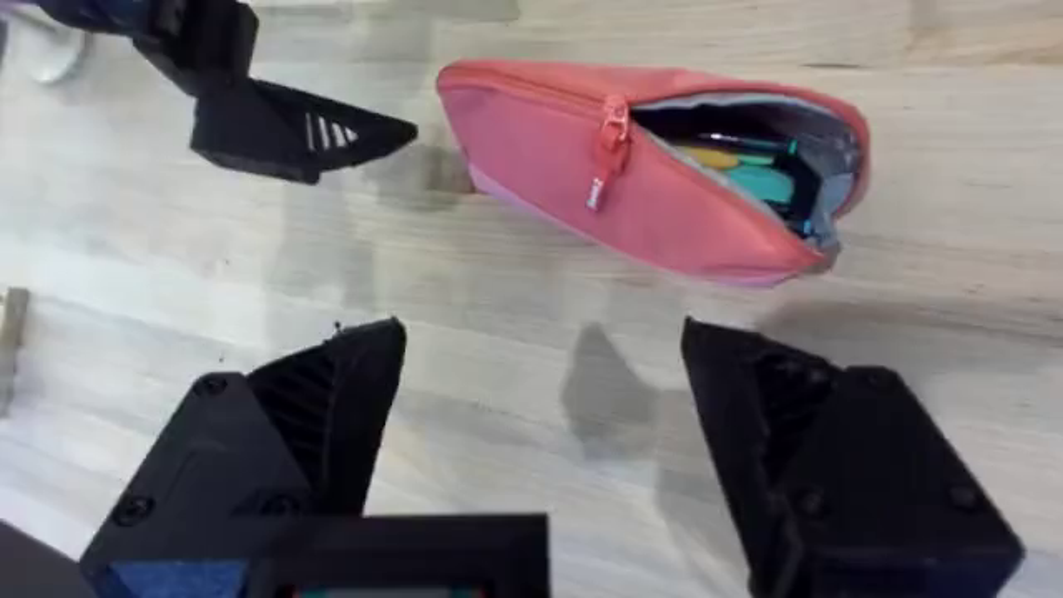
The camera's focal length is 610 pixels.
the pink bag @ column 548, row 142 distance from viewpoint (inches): 12.3
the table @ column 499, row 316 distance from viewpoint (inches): 15.6
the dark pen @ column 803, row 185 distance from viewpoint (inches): 12.0
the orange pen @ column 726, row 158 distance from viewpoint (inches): 12.5
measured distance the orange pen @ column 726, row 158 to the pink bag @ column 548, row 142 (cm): 9.3
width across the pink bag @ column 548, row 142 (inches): 3.8
